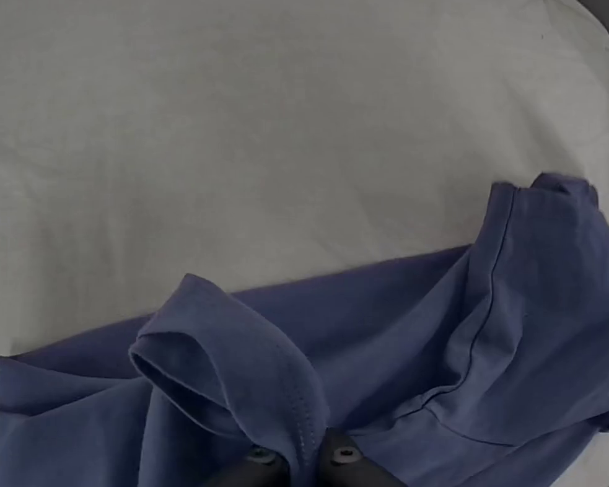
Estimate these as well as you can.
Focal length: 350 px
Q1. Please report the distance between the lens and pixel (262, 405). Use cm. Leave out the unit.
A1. 9.8

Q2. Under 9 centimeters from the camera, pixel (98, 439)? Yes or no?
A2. No

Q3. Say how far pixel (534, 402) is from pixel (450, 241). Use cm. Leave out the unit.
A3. 11.4

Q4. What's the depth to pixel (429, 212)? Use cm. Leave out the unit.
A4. 22.6

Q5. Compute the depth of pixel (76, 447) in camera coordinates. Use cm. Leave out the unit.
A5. 11.6

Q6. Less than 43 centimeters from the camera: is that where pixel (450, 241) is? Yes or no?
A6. Yes

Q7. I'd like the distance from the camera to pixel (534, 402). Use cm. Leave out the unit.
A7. 15.5

